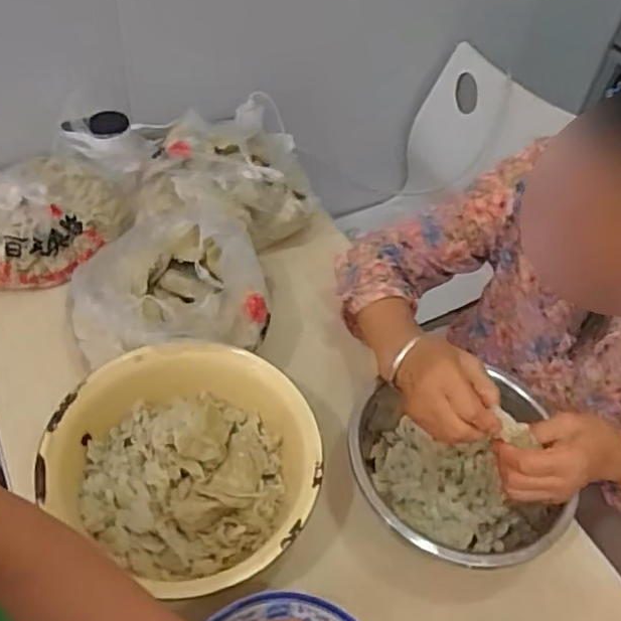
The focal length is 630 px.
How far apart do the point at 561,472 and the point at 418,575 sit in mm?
204

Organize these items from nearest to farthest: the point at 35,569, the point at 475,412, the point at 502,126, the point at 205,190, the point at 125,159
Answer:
the point at 35,569
the point at 475,412
the point at 205,190
the point at 125,159
the point at 502,126

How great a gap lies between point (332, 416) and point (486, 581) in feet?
0.835

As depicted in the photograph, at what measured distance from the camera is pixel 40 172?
933mm

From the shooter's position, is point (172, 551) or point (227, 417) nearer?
point (172, 551)

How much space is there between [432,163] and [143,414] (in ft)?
3.824

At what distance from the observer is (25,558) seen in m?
0.373

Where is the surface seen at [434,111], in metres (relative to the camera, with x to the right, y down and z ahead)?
(0.297, -0.479, 1.515)

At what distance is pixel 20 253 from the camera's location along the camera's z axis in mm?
820

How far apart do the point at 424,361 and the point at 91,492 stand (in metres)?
0.370

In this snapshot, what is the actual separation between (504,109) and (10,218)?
110.9cm

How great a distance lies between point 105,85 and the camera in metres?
1.183

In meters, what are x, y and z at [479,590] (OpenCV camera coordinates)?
(0.177, 0.293, 0.665)

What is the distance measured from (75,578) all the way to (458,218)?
0.637 metres

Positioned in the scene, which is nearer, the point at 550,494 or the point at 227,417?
the point at 550,494

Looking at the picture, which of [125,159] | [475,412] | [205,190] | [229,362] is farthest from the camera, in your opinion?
[125,159]

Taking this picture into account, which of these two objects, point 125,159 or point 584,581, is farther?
point 125,159

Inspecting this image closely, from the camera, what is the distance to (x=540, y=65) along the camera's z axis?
6.084 feet

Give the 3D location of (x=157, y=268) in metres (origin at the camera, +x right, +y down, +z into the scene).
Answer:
(-0.203, -0.056, 0.835)

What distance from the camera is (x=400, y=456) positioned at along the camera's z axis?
0.726 m

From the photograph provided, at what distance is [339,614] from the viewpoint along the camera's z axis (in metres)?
0.571

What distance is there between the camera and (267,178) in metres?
0.912

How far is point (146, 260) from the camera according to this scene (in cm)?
83.0
